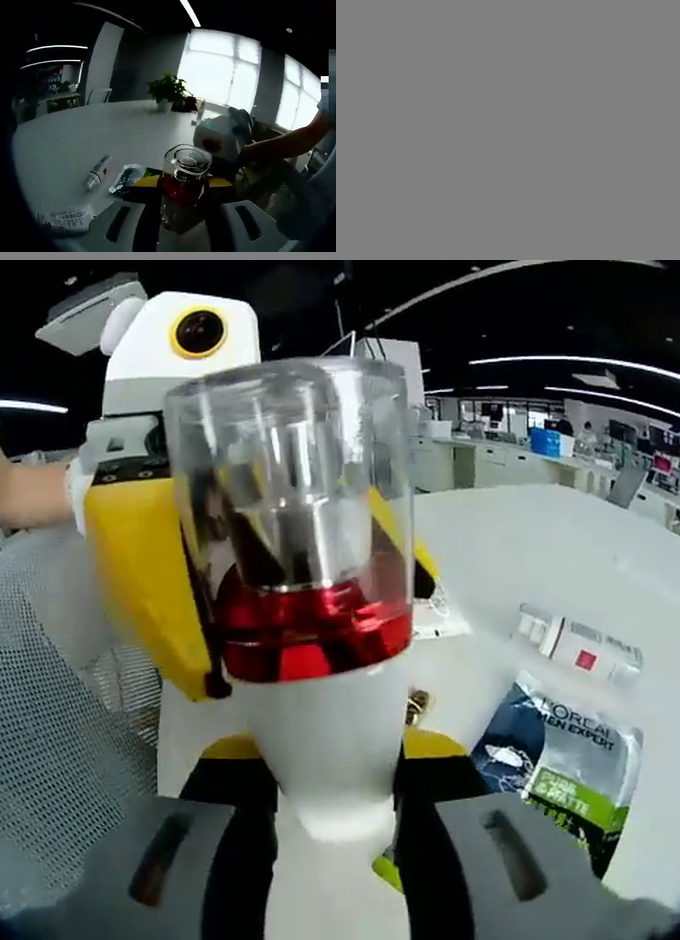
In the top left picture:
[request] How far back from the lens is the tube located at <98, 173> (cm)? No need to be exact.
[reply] 19 cm
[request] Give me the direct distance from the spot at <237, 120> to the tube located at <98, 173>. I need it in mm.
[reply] 292 mm
